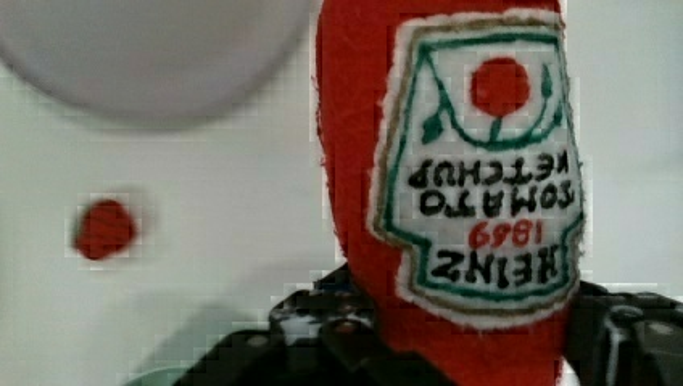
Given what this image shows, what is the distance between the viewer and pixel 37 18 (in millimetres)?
321

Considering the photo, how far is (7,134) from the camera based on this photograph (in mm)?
328

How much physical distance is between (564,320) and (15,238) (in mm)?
333

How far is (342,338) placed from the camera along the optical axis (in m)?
0.105

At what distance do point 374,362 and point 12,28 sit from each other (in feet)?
1.144

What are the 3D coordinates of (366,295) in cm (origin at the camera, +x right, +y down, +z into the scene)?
(0.4, 2.8, 12.8)

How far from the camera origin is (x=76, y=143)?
1.075ft

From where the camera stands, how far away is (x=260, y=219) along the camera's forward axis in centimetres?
33.2

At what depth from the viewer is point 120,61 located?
0.327m

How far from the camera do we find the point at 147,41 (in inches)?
12.84

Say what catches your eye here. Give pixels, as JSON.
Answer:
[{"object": "ketchup", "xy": [450, 161]}]

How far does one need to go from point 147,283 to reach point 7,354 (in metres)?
0.099

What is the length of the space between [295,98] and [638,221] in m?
0.241

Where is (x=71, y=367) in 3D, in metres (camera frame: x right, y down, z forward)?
(-0.179, 0.115, 0.321)

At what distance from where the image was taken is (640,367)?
9.9cm
